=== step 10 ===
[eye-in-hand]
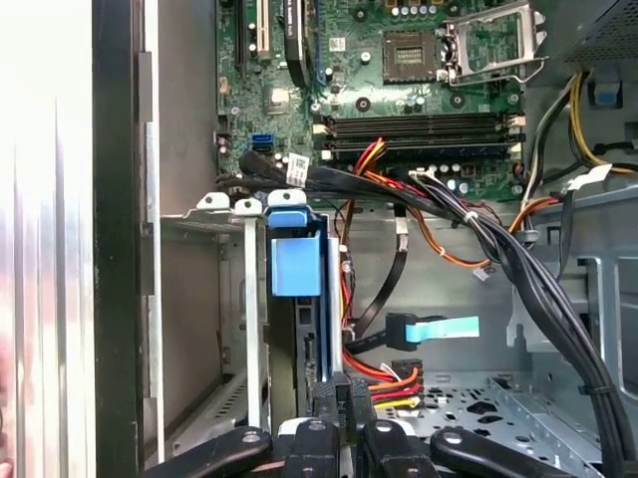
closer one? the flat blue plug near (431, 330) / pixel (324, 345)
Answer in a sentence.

Between the flat blue plug near (431, 330) and pixel (324, 345), the lens is nearest to the flat blue plug near (431, 330).

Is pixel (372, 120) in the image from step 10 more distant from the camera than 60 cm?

no

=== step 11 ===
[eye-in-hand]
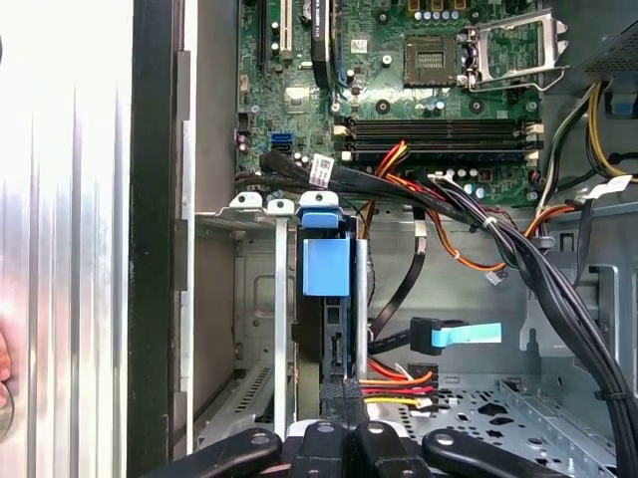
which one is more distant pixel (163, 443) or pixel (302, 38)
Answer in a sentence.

Comparing pixel (163, 443) with pixel (302, 38), the object at greater depth is pixel (302, 38).

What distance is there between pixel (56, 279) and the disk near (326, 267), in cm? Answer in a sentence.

The vector from pixel (56, 279) to the disk near (326, 267) has a length of 29.4 cm.

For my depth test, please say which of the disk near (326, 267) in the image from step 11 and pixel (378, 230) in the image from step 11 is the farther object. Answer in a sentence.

Seen from the camera, of the disk near (326, 267) in the image from step 11 and pixel (378, 230) in the image from step 11 the further one is pixel (378, 230) in the image from step 11.

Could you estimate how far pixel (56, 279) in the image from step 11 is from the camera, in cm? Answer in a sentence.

From the lens, pixel (56, 279) in the image from step 11 is about 35.2 cm away.

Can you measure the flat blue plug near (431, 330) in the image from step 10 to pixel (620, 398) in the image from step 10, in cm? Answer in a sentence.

The straight-line distance between the flat blue plug near (431, 330) in the image from step 10 and pixel (620, 398) in the image from step 10 is 13.2 cm.

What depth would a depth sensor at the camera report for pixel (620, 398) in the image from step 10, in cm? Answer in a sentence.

Pixel (620, 398) in the image from step 10 has a depth from the camera of 20.6 cm.

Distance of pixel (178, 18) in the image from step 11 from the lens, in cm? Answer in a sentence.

Along the camera's viewing axis, pixel (178, 18) in the image from step 11 is 17.5 cm out.

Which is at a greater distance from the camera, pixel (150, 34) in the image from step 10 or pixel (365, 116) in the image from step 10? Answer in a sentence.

Of the two, pixel (150, 34) in the image from step 10 and pixel (365, 116) in the image from step 10, the farther is pixel (365, 116) in the image from step 10.

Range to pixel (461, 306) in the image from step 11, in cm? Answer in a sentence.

Seen from the camera, pixel (461, 306) in the image from step 11 lies at a depth of 33.2 cm.

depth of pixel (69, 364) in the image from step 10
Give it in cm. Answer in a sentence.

The camera depth at pixel (69, 364) in the image from step 10 is 34.8 cm.

